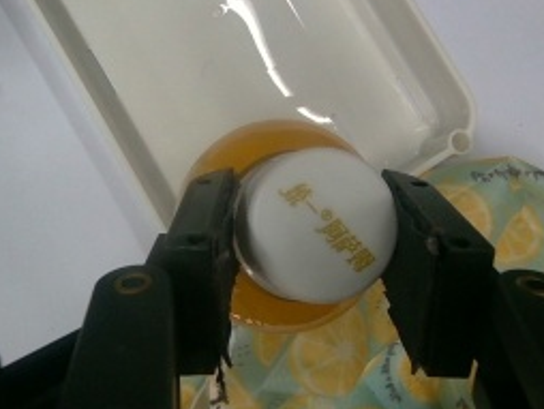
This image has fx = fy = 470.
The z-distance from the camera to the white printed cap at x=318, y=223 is 9.2 cm.
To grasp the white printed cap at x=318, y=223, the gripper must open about 3.2 cm.
